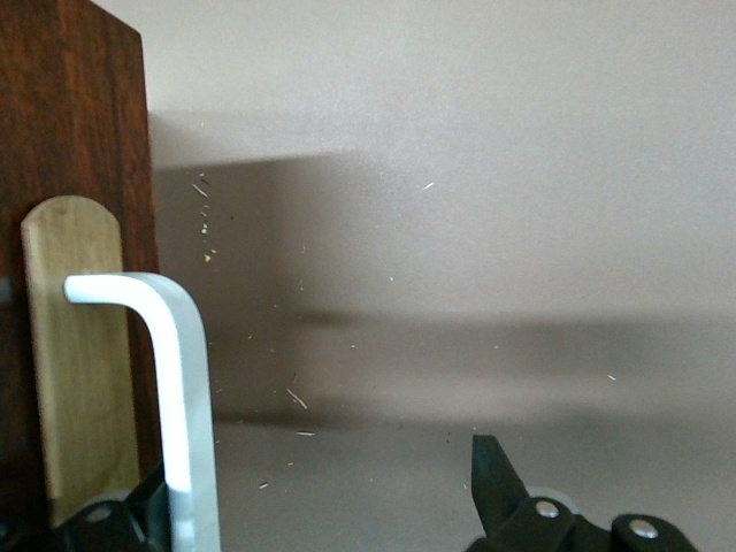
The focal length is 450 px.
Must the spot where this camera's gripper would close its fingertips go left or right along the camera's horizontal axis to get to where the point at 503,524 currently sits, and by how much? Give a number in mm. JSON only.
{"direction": "right", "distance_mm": 41}

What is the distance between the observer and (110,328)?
0.137 metres

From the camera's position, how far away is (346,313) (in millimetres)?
266

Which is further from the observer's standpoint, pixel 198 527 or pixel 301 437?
pixel 301 437

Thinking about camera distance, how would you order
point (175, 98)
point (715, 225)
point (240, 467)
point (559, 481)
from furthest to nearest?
point (240, 467), point (175, 98), point (559, 481), point (715, 225)

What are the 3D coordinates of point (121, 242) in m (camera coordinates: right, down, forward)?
(-0.086, -0.013, 0.151)

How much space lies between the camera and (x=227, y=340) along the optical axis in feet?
0.932

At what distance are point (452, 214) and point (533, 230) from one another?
4.4 cm

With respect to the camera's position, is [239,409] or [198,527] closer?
[198,527]

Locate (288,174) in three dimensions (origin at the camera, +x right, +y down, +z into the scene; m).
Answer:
(-0.049, -0.063, 0.264)

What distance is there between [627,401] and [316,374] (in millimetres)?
176

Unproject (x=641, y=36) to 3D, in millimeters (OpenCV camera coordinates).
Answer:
(133, -121, 218)

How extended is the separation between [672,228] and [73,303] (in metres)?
0.260

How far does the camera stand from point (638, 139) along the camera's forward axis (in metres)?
0.223

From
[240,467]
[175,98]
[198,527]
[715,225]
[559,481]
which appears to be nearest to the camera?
[198,527]

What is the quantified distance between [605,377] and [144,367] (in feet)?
0.734

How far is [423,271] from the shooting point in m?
0.254

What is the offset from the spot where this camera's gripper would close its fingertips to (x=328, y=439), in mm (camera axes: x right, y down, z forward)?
(-17, 37, 114)

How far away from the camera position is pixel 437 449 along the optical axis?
264mm

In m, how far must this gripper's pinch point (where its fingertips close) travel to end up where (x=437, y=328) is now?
0.109

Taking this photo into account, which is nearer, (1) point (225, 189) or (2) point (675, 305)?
(2) point (675, 305)

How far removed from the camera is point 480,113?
9.36 inches

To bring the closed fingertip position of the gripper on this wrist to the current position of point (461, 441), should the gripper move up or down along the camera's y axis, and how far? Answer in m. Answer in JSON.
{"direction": "down", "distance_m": 0.032}

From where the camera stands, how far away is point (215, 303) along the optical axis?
0.928 ft

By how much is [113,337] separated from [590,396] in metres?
0.230

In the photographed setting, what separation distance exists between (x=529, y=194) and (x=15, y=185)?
217 millimetres

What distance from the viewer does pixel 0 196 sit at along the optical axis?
11.6 cm
